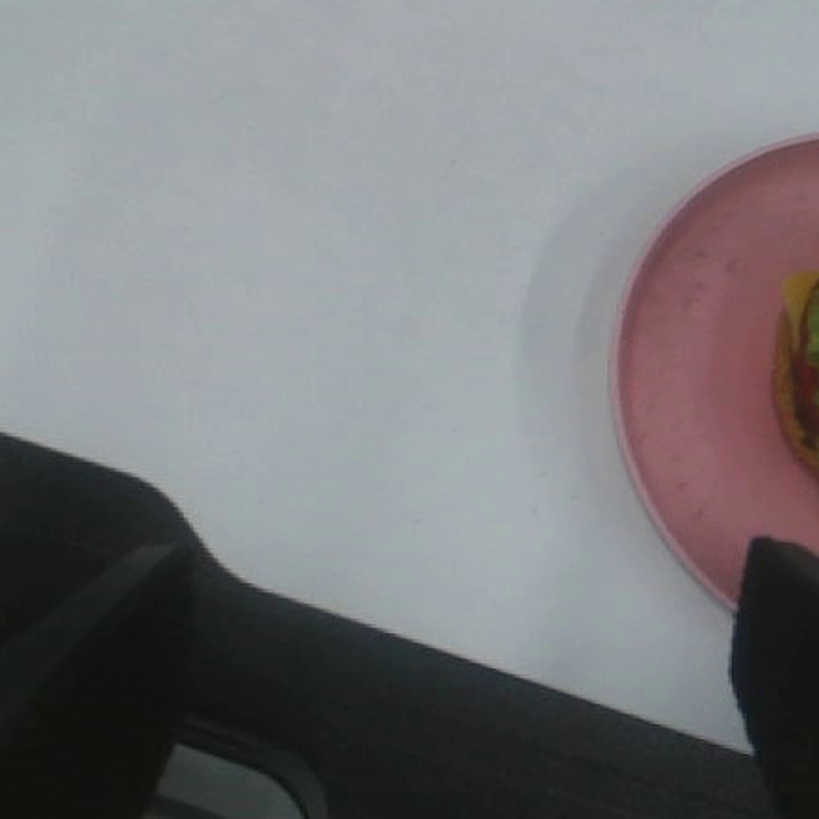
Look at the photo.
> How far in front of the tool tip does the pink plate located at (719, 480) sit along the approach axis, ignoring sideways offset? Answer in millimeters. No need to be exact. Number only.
214
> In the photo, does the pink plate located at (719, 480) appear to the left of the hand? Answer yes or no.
No.
